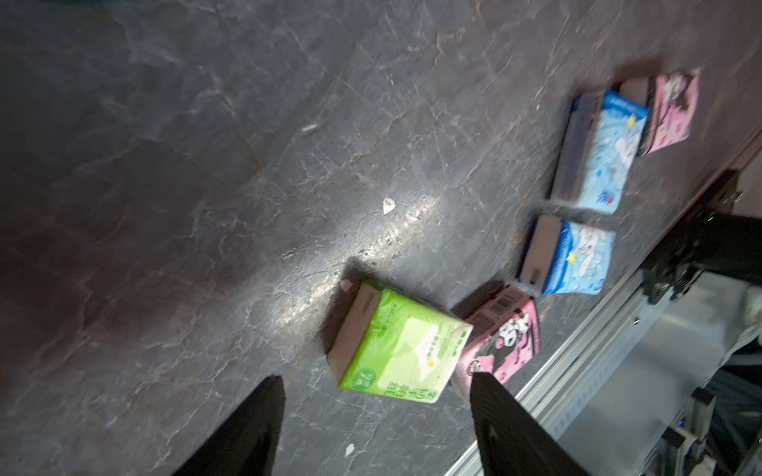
Determine if the end effector, advanced 8 cm along its pointing direction, would still be short of the green packet.
No
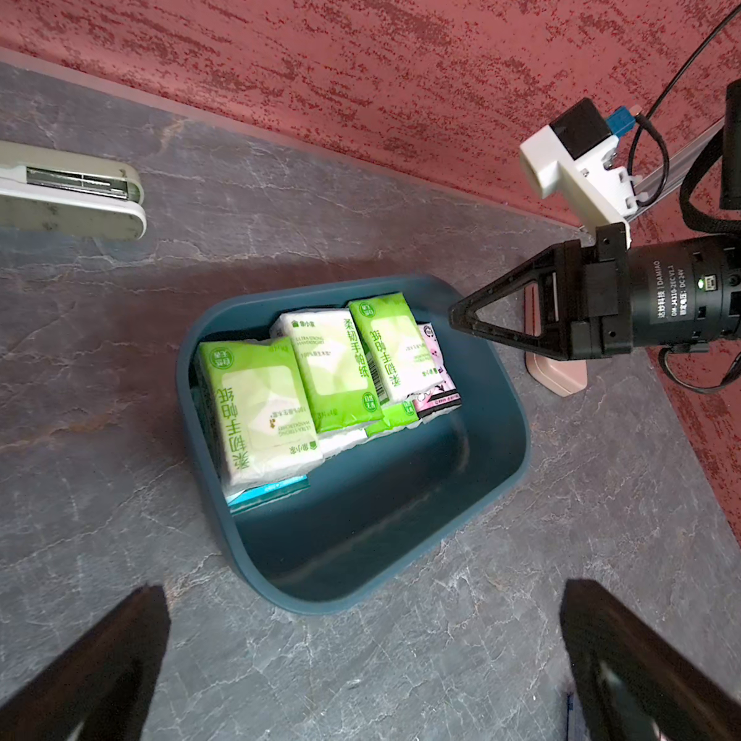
Determine if the end effector, advanced 12 cm along its pointing direction, would still be short of the green-and-white packet at (405, 374).
Yes
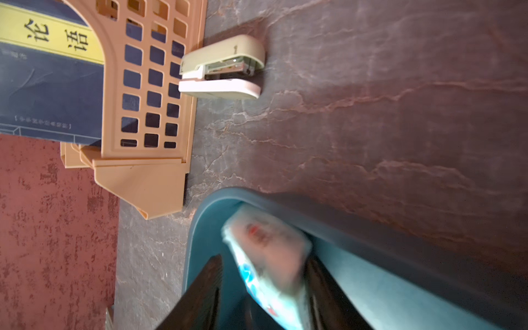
Determine if the end effector, advanced 6.9 cm along its pointing direction, would still be short of the cream stapler.
Yes
